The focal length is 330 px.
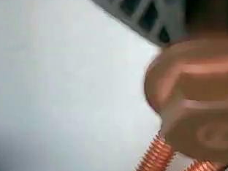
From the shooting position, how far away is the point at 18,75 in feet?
0.768

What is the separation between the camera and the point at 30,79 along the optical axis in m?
0.235

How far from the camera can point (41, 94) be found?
0.771ft

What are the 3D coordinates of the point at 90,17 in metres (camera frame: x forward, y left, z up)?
(0.239, 0.016, 0.047)

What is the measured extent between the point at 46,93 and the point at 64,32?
1.76 inches

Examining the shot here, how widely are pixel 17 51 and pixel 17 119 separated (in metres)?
0.047

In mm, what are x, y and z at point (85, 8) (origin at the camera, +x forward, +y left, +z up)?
(238, 20, 53)

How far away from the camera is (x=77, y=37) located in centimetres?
23.8

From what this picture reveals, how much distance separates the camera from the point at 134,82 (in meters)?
0.241

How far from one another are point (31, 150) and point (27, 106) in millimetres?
32

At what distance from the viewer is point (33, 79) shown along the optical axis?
0.771 feet

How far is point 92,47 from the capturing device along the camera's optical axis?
239mm

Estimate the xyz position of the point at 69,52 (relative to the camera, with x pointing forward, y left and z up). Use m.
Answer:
(0.237, 0.031, 0.023)

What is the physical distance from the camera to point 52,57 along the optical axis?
236 mm

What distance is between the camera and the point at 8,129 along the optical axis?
0.764ft
